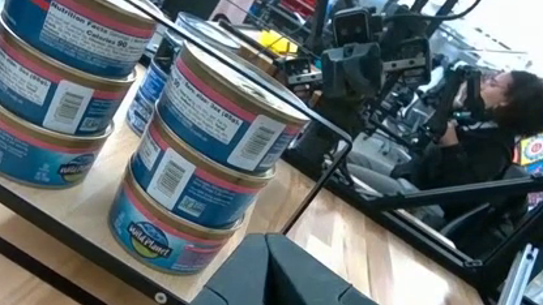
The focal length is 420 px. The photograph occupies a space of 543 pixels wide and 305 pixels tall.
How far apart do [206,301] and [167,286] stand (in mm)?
189

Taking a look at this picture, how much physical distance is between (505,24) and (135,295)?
17.568ft

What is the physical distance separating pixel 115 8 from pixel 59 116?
0.07m

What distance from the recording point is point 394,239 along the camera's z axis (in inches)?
28.25

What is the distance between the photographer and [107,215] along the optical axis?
0.26 m

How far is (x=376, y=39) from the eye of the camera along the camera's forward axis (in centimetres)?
58.4

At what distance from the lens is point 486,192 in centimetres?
73.5

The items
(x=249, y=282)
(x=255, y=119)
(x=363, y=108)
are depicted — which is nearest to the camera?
(x=249, y=282)

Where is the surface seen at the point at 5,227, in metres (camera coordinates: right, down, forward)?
(-0.175, 0.049, 0.259)

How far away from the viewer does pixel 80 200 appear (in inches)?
10.03

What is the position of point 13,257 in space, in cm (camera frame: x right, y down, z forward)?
(-16.2, 6.6, 24.7)

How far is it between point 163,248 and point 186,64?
10.4cm

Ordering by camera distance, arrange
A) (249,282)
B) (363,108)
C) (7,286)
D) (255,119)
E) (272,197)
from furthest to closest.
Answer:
1. (363,108)
2. (272,197)
3. (7,286)
4. (255,119)
5. (249,282)

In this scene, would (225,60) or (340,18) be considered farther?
(340,18)

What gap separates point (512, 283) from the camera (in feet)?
2.26

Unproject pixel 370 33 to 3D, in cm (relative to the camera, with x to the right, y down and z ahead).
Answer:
(12.7, -15.5, 57.9)

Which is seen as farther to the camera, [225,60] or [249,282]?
[225,60]

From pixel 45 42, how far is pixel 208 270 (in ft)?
0.55

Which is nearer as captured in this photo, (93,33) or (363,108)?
(93,33)

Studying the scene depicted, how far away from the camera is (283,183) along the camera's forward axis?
2.104ft

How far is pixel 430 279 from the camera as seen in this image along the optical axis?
2.133 ft

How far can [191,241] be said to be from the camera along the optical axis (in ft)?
0.78
